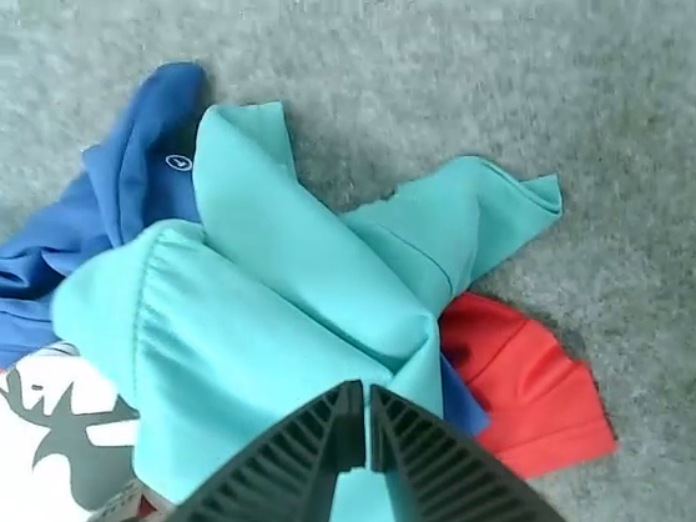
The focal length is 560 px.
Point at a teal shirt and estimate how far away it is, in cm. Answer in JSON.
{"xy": [222, 321], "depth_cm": 16.7}
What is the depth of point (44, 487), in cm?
18.4
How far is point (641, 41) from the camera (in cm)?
26.1
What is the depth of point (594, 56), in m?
0.264
